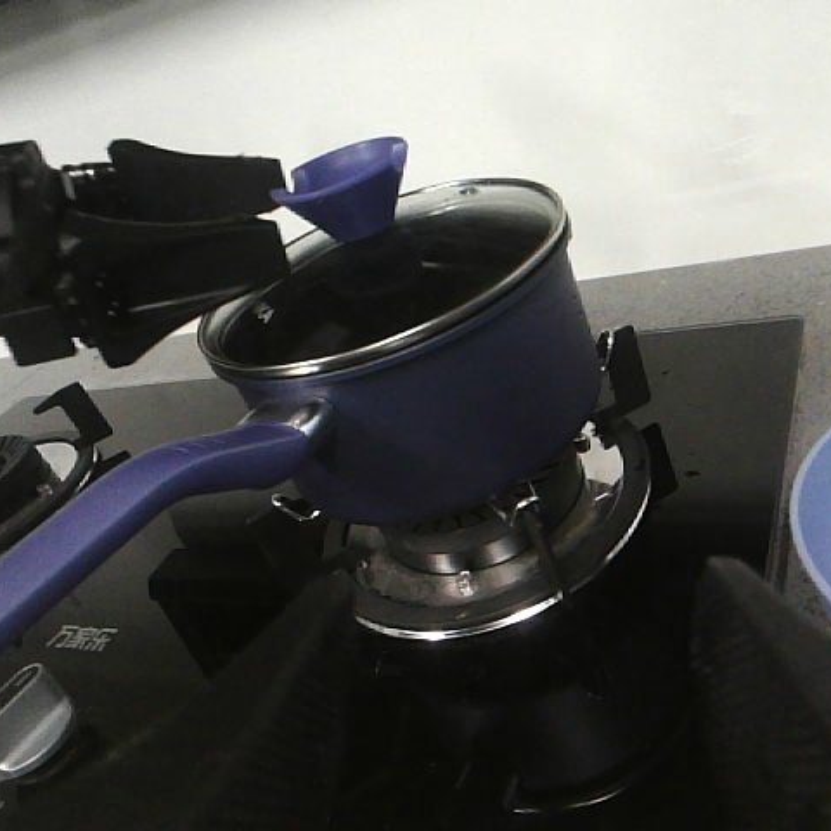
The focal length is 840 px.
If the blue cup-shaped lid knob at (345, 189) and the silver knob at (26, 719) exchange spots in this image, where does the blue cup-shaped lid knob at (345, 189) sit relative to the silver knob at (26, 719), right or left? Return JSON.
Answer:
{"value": "left"}
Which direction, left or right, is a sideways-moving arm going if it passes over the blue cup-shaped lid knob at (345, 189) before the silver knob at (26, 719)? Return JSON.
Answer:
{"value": "left"}
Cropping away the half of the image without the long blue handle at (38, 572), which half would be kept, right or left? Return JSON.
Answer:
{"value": "left"}
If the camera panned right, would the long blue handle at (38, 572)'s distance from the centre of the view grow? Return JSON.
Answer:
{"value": "yes"}
